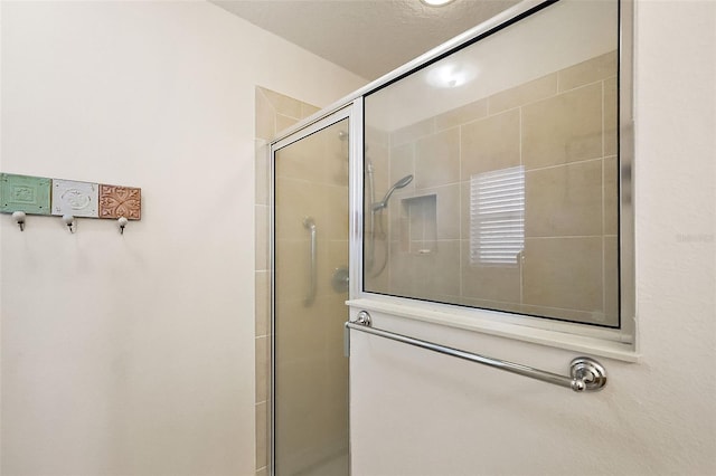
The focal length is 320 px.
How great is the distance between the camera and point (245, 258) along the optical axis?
1.51 meters

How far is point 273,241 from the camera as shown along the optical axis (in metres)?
1.59

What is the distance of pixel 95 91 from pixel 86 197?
1.25 ft

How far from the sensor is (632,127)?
559mm

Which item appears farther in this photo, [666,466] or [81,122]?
[81,122]

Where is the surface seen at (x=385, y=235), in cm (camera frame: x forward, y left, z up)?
(113, -10, 1)

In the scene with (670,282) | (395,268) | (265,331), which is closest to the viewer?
(670,282)

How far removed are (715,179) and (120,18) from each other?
5.67 ft

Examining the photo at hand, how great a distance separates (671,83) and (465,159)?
1.70 feet

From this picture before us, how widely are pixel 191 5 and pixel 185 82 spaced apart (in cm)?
33

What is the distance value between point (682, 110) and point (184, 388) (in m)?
1.70

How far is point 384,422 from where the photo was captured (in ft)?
3.33

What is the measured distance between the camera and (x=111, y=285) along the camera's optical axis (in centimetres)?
116

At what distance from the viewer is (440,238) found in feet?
3.40

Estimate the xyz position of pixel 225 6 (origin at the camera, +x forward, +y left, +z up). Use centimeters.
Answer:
(141, 58, 102)

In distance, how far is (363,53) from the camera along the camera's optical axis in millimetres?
1749

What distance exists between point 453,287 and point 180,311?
3.58 feet

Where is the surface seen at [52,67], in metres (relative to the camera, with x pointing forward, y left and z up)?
(1.05, 1.01, 0.56)

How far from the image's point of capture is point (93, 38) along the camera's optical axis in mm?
1126

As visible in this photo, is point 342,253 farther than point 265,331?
No

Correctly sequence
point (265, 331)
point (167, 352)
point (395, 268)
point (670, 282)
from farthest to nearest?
point (265, 331), point (167, 352), point (395, 268), point (670, 282)

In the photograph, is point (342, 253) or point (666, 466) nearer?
point (666, 466)

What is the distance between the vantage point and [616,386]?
22.6 inches
